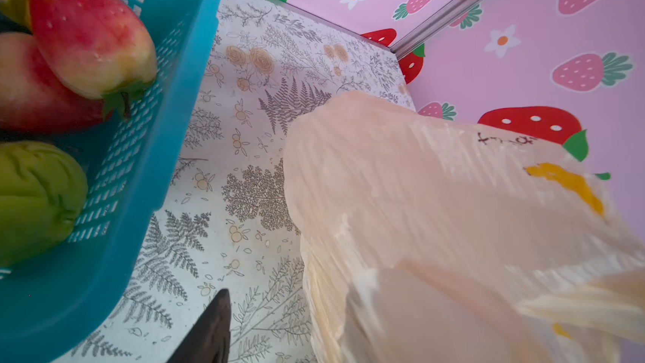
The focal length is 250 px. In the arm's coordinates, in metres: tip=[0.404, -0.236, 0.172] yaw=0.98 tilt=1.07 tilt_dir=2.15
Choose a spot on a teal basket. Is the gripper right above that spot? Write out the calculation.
Teal basket: pixel (19, 313)
Where the gripper would land: (178, 301)
Offset right in the image ≈ -0.083 m
Offset up in the image ≈ -0.002 m
Image right, in the arm's axes = (cos(yaw), sin(yaw)) = (cos(0.98), sin(0.98)) = (0.557, 0.830)
Image up, in the arm's axes = (-sin(yaw), cos(yaw)) = (-0.830, 0.557)
Move = offset right × image right + offset up × image up = -0.083 × (0.557, 0.830) + (-0.002) × (-0.830, 0.557) = (-0.045, -0.070) m
Target = tip + move = (0.404, -0.236) + (-0.045, -0.070) = (0.359, -0.306) m
Distance to move = √((-0.045)² + (-0.070)²) = 0.083 m
Lined up (within 0.02 m)? 0.083 ≥ 0.02, so no
